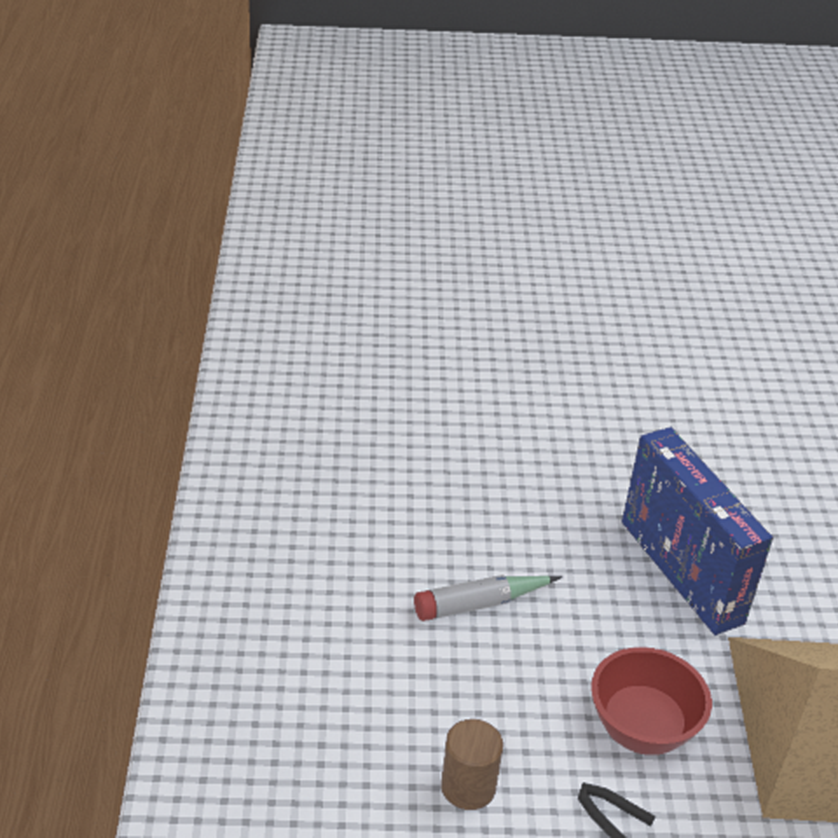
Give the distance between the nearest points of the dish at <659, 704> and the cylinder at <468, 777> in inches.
2.3
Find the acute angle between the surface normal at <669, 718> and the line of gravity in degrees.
0
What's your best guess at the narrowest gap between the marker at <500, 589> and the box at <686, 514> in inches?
2.3
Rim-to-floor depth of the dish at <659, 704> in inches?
0.7
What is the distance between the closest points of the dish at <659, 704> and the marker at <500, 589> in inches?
2.6
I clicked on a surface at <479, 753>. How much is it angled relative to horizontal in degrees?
1
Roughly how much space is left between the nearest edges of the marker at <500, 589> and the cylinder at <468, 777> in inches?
3.5
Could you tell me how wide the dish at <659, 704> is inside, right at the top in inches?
2.1
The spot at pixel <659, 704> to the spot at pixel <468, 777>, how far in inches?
4.9
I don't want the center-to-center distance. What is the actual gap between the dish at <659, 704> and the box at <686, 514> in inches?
1.7
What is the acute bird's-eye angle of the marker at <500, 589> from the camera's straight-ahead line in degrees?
69
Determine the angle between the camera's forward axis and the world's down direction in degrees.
49
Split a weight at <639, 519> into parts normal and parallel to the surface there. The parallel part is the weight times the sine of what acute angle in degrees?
90
